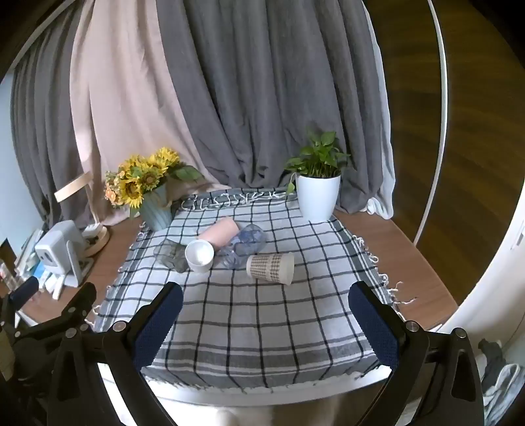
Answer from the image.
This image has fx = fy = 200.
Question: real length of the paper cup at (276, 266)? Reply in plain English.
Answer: Roughly 101 mm.

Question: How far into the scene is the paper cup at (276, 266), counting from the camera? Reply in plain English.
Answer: 403 mm from the camera.

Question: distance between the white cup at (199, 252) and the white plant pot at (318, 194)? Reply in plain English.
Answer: Somewhere around 356 mm.

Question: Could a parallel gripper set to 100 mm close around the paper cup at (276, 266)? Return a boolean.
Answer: True

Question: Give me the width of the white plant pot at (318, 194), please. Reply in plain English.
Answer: 118 mm wide.

